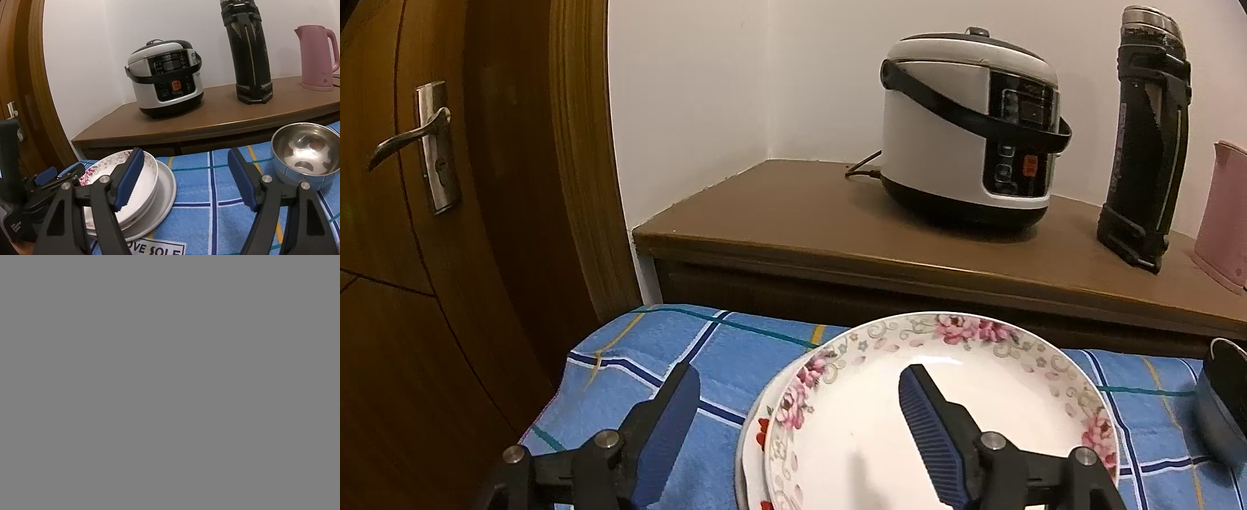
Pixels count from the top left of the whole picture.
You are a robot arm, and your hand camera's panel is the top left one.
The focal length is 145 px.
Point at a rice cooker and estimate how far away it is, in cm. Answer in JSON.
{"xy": [165, 83], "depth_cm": 35.3}
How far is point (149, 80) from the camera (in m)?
0.34
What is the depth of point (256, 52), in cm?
29.9
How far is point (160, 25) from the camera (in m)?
0.59
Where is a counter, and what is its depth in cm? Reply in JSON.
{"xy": [212, 116], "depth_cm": 34.1}
